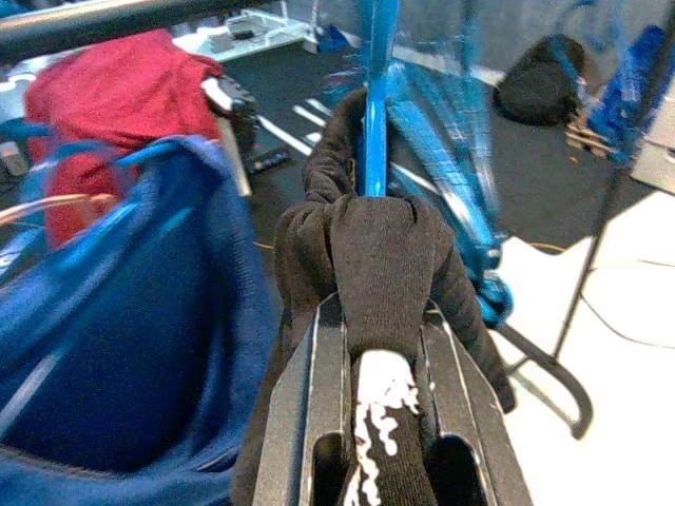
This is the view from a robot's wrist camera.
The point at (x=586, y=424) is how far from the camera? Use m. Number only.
0.866
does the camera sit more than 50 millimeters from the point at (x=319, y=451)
Yep
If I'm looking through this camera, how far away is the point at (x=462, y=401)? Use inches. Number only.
2.7
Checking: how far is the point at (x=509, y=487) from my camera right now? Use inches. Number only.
2.8
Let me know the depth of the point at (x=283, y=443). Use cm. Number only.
6.6
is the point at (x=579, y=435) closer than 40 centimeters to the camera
Nope
